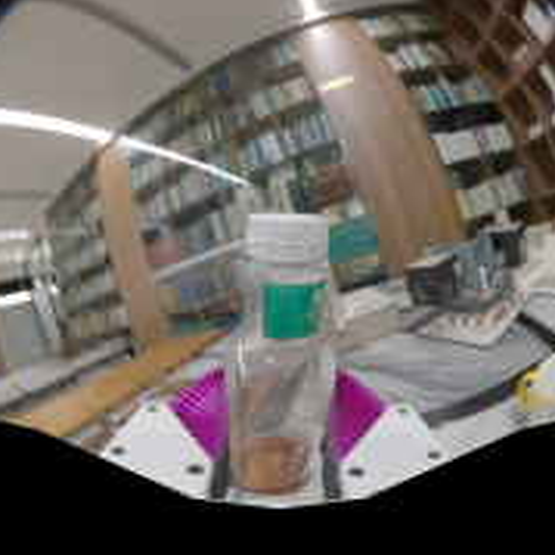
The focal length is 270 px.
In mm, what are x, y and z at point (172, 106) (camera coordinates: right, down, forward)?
(-1198, -1898, 2435)

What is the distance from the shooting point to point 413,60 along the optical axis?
1.62m

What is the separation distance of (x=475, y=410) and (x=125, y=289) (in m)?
3.42

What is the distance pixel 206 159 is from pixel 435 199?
83.22 inches

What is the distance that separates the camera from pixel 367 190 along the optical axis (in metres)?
2.00

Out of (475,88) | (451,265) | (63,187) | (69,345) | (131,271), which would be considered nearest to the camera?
(451,265)

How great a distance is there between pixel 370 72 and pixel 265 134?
1173mm

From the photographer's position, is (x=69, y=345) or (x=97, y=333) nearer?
(x=69, y=345)

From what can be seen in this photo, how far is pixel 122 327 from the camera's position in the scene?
3.12 meters

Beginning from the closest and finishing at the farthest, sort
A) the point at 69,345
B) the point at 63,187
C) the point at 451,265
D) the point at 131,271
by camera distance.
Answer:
the point at 451,265, the point at 69,345, the point at 131,271, the point at 63,187

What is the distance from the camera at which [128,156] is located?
2.70 meters

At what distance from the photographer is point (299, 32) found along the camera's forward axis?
6.223ft

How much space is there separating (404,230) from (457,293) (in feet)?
5.25

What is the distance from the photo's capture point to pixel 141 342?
2988 mm

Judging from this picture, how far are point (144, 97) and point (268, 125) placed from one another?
5.590 feet

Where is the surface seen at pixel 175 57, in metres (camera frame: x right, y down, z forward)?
(-1.084, -2.270, 1.948)

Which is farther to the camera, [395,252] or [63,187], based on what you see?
[63,187]

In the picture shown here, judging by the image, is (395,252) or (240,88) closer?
(395,252)

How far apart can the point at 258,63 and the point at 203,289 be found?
7.813ft

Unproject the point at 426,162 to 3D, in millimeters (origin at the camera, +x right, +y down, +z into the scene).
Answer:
(1210, -914, 1813)

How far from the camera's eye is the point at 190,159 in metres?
2.45

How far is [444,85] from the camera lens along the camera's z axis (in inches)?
62.98

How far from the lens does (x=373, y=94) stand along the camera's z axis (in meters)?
1.83
